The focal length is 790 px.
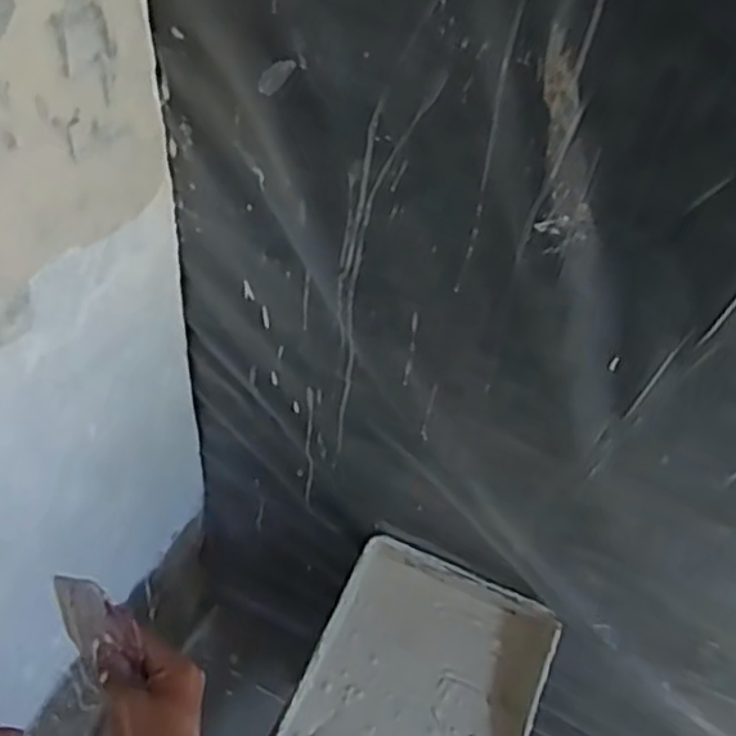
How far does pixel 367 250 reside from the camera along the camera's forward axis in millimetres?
735

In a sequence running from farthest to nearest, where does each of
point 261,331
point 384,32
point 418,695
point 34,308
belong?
point 418,695 > point 261,331 > point 34,308 > point 384,32

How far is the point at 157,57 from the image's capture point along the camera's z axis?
0.680m

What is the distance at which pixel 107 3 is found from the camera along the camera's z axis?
60.1cm

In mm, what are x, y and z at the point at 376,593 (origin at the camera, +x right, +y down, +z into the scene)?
(9, 300, 1059)

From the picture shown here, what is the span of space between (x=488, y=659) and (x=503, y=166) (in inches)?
26.49

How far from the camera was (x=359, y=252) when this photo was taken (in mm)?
740

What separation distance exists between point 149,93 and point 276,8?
15.5cm

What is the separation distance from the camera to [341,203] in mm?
705

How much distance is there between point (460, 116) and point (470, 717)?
719mm

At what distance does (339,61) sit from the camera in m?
0.613

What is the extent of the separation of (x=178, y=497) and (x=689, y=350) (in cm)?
74.8

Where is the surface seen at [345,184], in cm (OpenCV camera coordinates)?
(-2.1, -16.1, 69.2)

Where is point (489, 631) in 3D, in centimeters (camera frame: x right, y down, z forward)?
(15.6, 34.2, 104.4)

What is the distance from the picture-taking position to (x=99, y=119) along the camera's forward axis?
0.648 metres

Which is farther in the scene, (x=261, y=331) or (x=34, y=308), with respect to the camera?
(x=261, y=331)

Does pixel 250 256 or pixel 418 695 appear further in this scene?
pixel 418 695

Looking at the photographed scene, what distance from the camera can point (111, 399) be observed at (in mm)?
861

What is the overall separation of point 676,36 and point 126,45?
0.418 meters

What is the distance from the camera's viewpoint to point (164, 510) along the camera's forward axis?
111.6 cm

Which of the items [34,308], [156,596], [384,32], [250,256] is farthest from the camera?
[156,596]

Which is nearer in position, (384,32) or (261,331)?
(384,32)

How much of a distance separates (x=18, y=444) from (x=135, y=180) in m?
0.270
